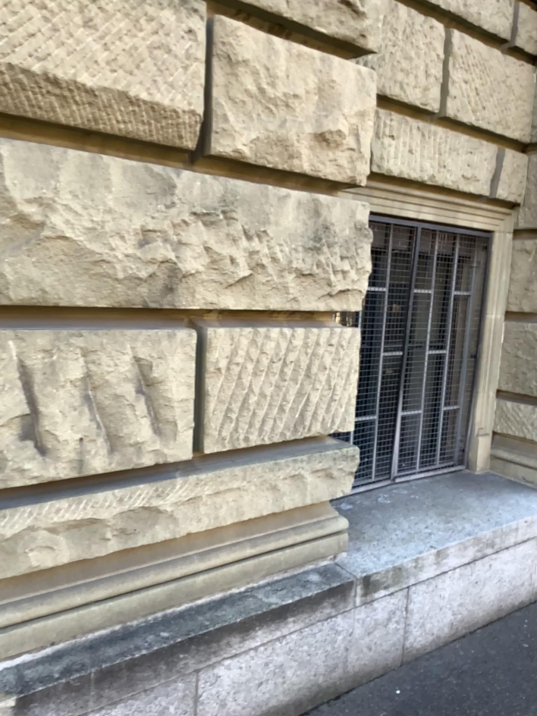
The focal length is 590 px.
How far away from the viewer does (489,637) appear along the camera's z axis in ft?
9.50

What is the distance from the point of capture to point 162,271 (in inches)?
73.1

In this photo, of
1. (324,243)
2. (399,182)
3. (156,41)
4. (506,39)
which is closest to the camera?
(156,41)

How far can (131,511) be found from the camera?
190 cm

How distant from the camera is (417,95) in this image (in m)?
2.98

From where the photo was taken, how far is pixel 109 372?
5.86 feet

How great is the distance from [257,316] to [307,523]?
0.90 m

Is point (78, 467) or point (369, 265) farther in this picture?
point (369, 265)

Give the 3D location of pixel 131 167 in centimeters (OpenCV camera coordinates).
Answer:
(-41, -55, 178)

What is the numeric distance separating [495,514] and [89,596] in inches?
84.2

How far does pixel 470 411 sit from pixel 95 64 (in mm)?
3089

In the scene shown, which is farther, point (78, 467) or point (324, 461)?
point (324, 461)

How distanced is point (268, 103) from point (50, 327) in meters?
1.07

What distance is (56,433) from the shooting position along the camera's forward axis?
1.71 metres

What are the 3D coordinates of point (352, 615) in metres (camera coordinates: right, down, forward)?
(0.35, 1.09, 2.41)

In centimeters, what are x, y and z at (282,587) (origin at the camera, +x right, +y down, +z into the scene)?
(6, 91, 225)

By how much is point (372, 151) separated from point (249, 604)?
80.3 inches

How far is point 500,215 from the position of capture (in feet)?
11.9

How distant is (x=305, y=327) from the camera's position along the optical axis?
2.28 m

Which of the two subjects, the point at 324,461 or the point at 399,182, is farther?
the point at 399,182

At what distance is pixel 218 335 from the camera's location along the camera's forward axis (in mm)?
2064

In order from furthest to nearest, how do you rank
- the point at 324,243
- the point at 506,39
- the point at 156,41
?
the point at 506,39
the point at 324,243
the point at 156,41

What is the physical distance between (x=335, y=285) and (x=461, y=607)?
1783mm
